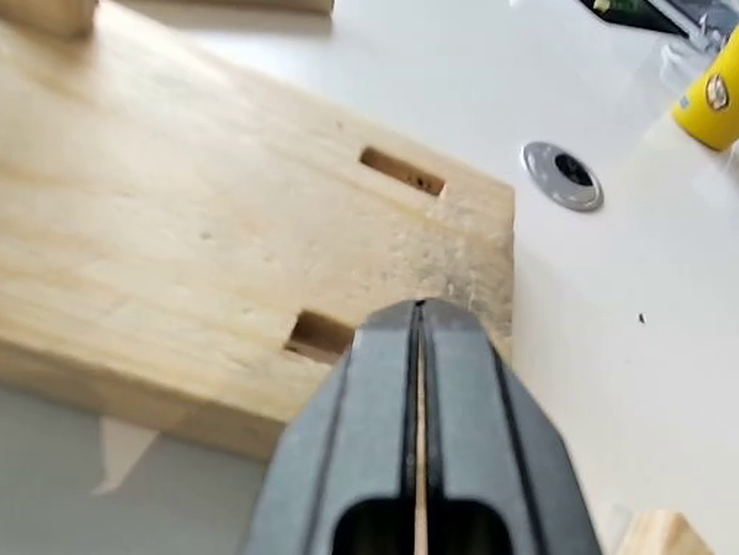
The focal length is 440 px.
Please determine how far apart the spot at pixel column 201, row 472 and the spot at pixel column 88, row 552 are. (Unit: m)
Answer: about 0.025 meters
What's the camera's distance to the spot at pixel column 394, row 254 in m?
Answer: about 0.139 meters
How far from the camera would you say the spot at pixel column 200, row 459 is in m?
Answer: about 0.112 meters
